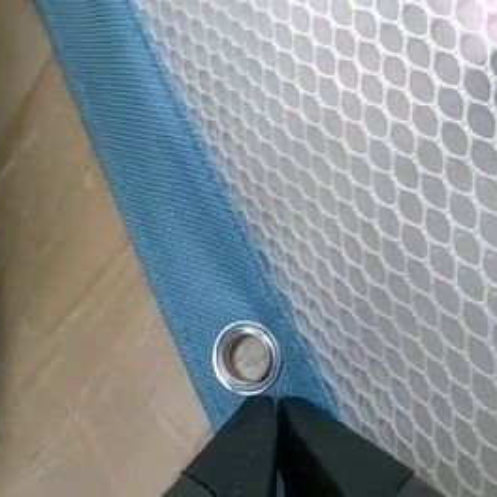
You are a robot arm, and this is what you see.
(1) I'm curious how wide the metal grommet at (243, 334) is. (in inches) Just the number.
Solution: 0.5
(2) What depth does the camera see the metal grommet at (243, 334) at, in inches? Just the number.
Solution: 4.4
